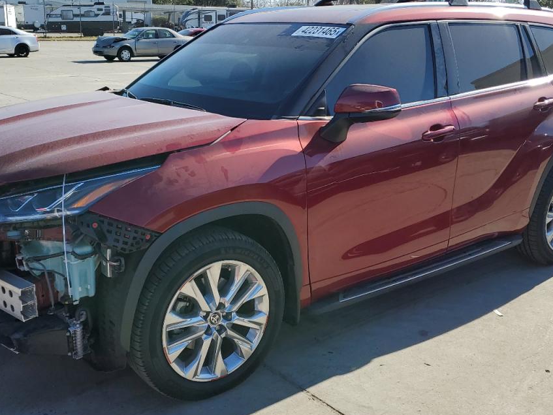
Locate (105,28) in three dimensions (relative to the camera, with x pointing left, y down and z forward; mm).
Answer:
(15423, -16131, 57880)

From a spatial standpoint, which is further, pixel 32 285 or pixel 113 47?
pixel 113 47

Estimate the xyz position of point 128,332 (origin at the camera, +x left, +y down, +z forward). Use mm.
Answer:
(638, 540, 2772)

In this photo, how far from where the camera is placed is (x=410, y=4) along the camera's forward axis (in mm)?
3996

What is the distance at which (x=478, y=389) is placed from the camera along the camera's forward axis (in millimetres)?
3320

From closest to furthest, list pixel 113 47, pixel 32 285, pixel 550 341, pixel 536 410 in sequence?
pixel 32 285, pixel 536 410, pixel 550 341, pixel 113 47

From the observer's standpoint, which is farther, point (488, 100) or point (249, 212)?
point (488, 100)

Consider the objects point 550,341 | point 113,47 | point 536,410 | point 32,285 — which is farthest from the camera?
point 113,47

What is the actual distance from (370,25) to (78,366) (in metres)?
2.46

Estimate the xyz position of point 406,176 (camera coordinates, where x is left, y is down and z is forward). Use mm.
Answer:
(-715, -169, 3568)

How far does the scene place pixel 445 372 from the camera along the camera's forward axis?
3470 mm

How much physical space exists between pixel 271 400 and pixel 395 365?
772mm

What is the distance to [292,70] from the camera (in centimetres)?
350

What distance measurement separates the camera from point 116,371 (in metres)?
3.41

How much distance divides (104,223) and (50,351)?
63 cm

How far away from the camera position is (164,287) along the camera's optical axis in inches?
110

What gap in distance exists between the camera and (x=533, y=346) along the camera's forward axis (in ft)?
12.4

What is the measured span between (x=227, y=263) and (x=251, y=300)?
278 mm

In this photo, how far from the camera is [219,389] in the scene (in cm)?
315

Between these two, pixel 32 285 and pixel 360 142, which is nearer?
pixel 32 285

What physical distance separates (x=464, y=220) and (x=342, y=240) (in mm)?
1058

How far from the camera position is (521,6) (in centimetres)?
485

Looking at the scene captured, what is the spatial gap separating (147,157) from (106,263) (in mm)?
490
